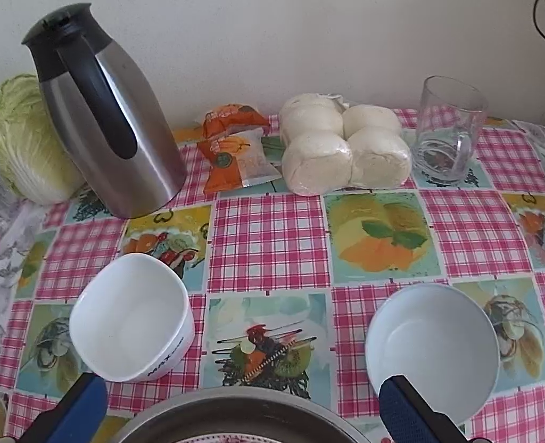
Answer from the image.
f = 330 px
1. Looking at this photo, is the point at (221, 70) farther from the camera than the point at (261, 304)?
yep
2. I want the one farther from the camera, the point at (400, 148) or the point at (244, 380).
the point at (400, 148)
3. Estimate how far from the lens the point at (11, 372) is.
27.6 cm
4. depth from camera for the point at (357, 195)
37.7 cm
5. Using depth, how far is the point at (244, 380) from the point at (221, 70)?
43.7 cm
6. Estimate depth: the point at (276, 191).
39.7 cm
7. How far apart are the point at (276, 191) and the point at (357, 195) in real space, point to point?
9.8 cm
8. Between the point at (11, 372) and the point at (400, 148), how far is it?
53.2 cm
